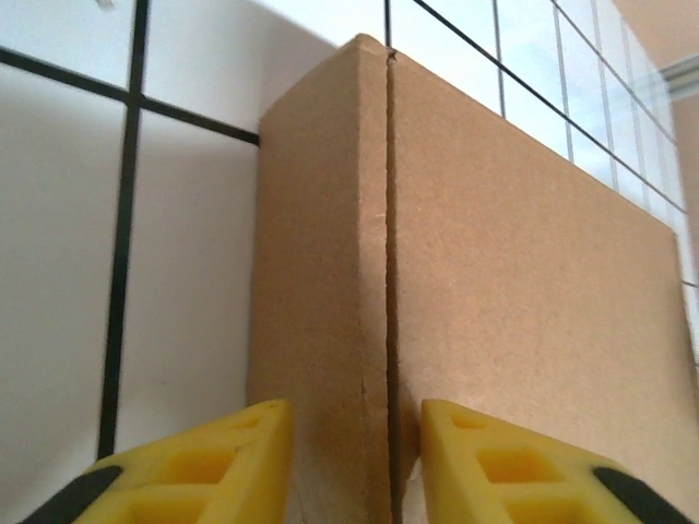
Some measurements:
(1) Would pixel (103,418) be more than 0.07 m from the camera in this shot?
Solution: yes
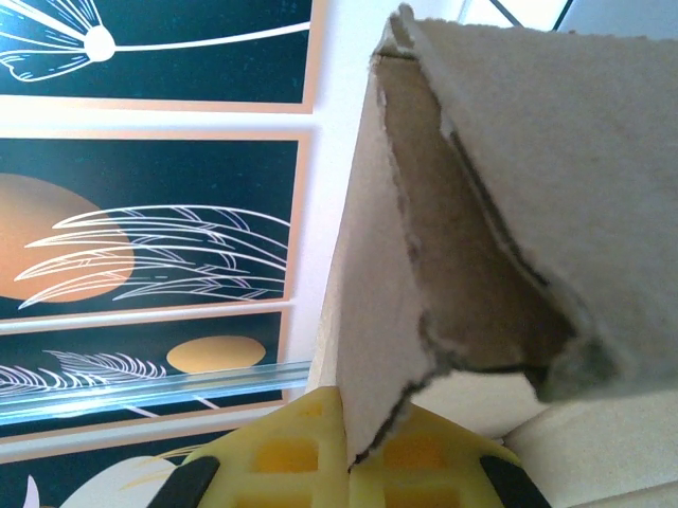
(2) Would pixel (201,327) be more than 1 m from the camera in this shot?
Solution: no
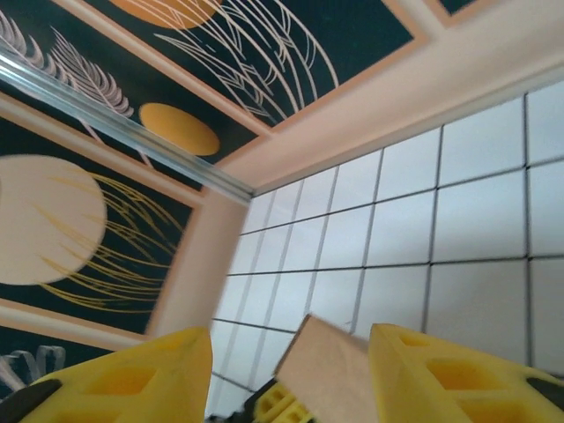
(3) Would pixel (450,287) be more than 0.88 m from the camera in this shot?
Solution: no
